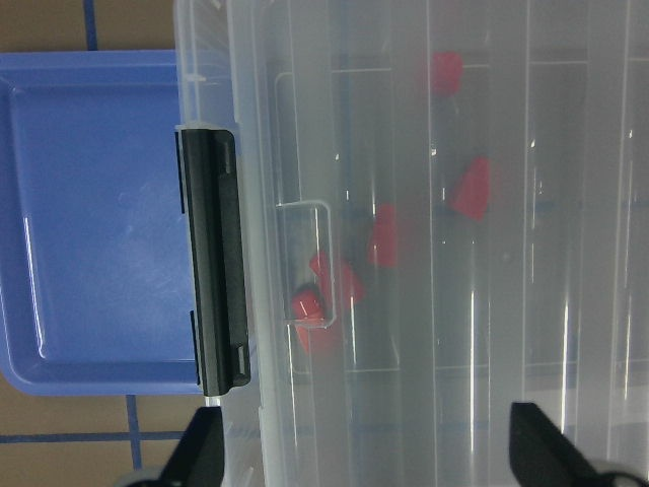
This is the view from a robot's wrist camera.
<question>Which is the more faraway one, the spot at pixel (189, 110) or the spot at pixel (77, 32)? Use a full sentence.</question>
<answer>Between the spot at pixel (189, 110) and the spot at pixel (77, 32), the object deeper in the scene is the spot at pixel (77, 32).</answer>
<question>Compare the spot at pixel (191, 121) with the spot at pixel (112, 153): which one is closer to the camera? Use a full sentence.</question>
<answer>The spot at pixel (191, 121) and the spot at pixel (112, 153) differ in depth, and the closer of them is the spot at pixel (191, 121).</answer>
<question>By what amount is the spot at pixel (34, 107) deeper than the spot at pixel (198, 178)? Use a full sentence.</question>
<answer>The difference in camera distance, the spot at pixel (34, 107) minus the spot at pixel (198, 178), is 16.0 cm.</answer>
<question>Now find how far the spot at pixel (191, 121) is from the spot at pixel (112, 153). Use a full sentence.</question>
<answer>The distance from the spot at pixel (112, 153) to the spot at pixel (191, 121) is 20.8 cm.</answer>
